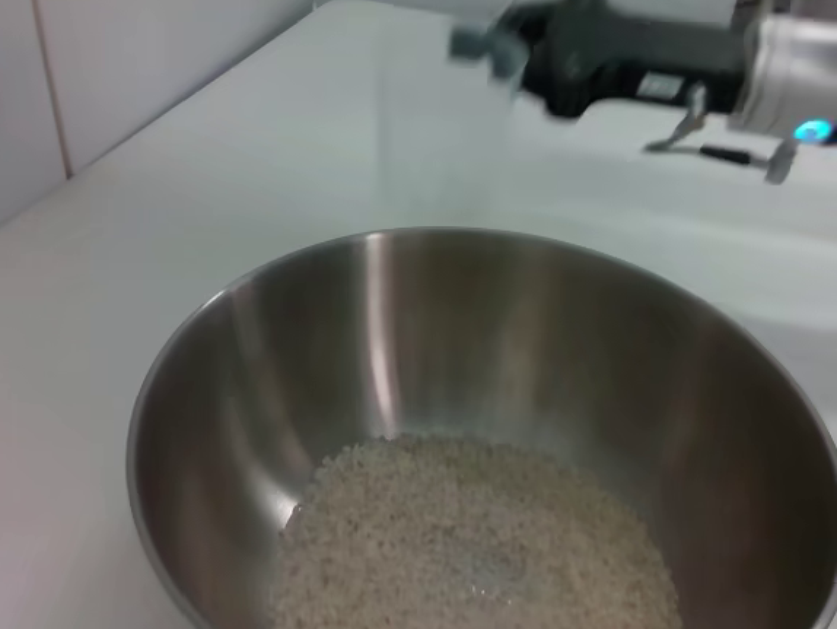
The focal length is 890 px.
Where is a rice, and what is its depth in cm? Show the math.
Location: (473, 543)
Endpoints: (283, 533), (646, 533)
Apparent size = 646 − 283 = 363 px
Physical size ≈ 14.2 cm
Distance from the camera = focal length × physical size ÷ apparent size = 890 × 14.2 ÷ 363 = 34.8 cm
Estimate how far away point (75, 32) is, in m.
0.550
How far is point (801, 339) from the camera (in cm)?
45.7
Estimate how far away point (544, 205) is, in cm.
56.1
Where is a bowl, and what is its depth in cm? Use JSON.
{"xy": [385, 324], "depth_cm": 38.8}
